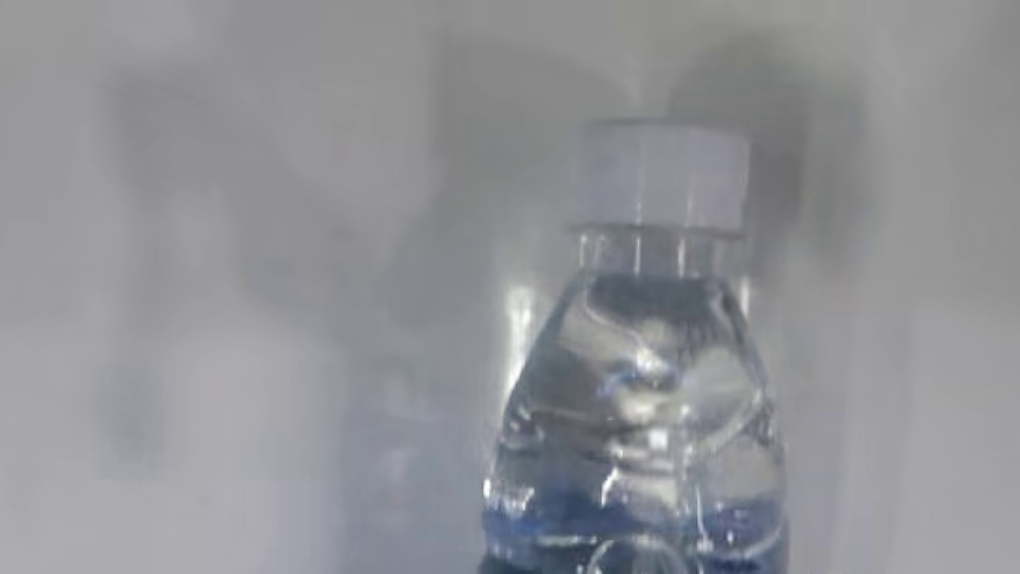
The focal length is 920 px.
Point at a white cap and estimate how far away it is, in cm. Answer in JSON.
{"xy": [649, 173], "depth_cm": 15.7}
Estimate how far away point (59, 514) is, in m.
0.219
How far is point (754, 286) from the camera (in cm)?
20.1
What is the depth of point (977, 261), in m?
0.198
